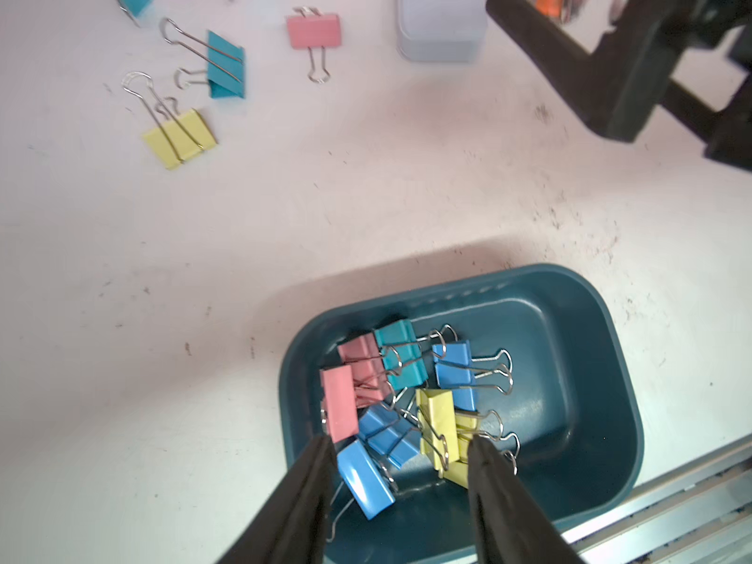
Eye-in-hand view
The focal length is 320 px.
Would you say the pink clip near (337, 404) is wider than 1 centimetre? Return a boolean.
Answer:
True
Measure the pink clip near (337, 404) to the blue clip near (359, 473), straight line.
Answer:
Roughly 4.9 centimetres in a straight line.
Estimate the distance from the camera to the pink clip near (337, 404).
Answer:
Approximately 24.3 centimetres.
